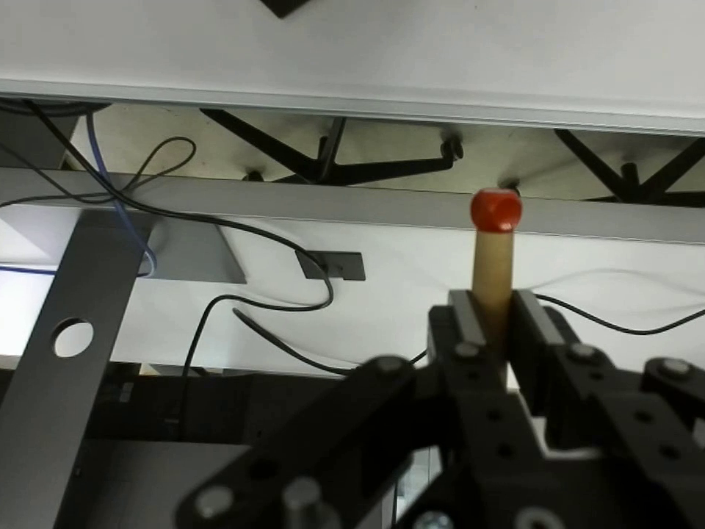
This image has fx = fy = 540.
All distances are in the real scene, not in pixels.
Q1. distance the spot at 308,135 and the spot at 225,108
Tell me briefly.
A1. Around 114.6 centimetres.

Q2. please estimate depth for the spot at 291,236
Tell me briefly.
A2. Looks like 56.7 centimetres.

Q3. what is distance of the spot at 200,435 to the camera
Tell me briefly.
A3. Somewhere near 55.9 centimetres.

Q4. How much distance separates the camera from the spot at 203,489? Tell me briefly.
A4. Somewhere near 8.8 centimetres.

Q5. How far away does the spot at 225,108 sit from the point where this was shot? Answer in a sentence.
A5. The camera is 39.4 centimetres from the spot at 225,108.

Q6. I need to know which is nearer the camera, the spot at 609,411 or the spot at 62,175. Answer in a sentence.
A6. The spot at 609,411 is nearer.

